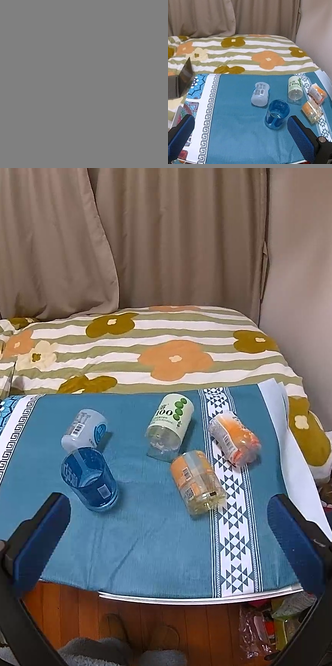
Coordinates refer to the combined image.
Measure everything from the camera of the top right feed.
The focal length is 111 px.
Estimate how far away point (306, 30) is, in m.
1.115
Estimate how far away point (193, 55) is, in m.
1.014
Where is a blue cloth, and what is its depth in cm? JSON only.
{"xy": [238, 117], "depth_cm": 37.6}
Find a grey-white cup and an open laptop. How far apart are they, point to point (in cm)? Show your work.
Grey-white cup: pixel (260, 94), depth ≈ 37.2 cm
Open laptop: pixel (174, 85), depth ≈ 75.0 cm
Difference across the image ≈ 59.1 cm
Depth difference = 75.0 - 37.2 = 37.8 cm
Straight-line distance = √(difference across the image² + depth difference²) = √(59.1² + 37.8²) = 70.2 cm
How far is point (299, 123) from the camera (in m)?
0.089
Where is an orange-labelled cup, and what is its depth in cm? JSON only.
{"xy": [312, 112], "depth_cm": 32.2}
